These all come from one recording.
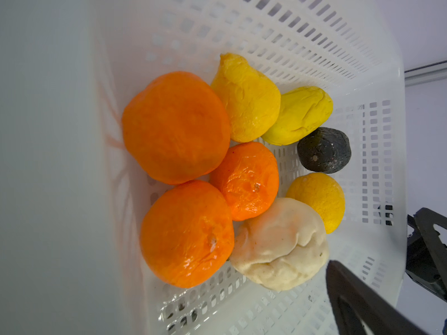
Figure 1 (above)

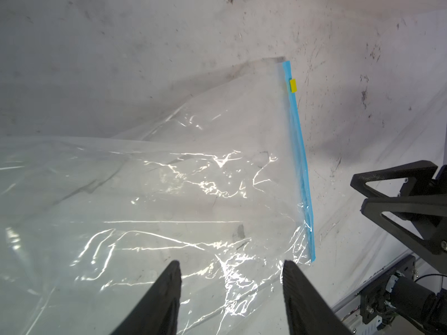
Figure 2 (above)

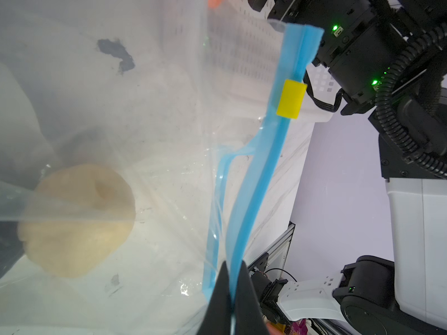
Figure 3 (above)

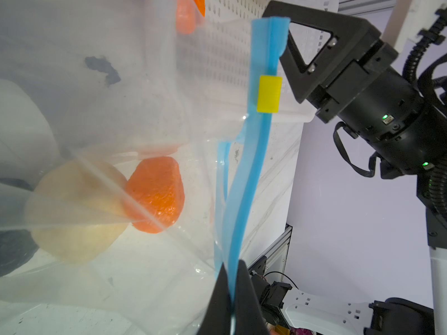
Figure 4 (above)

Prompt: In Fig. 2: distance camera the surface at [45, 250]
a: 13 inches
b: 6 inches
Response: b

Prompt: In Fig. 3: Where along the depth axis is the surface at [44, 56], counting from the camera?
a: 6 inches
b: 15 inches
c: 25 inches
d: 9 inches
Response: a

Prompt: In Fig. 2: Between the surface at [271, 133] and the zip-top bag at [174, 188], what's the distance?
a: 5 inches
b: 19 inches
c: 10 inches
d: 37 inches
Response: a

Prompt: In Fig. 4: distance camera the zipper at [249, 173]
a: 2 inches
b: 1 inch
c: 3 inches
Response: c

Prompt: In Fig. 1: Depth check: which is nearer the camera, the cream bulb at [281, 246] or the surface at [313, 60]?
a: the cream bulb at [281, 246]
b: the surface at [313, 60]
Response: a

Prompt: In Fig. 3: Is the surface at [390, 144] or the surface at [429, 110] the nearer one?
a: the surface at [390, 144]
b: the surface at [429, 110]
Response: b

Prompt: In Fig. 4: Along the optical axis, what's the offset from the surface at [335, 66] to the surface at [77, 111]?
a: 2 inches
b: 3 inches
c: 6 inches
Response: a

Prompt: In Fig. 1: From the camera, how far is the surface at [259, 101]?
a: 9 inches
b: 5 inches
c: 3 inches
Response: b

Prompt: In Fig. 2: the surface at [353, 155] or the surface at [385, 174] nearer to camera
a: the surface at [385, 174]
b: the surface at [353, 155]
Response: a

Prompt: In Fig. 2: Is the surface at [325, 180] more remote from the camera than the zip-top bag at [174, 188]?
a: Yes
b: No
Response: a

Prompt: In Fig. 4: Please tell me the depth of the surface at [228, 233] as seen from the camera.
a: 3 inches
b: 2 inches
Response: a

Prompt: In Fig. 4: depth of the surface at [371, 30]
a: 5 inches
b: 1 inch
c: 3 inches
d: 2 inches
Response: a

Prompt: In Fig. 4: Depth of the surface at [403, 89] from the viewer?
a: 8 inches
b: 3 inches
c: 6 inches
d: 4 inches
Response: c

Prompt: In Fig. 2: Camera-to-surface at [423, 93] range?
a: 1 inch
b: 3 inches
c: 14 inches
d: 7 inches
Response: c

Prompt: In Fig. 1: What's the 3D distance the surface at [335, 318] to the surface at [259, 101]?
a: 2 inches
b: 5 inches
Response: b

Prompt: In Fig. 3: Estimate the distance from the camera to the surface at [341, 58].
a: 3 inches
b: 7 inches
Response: b

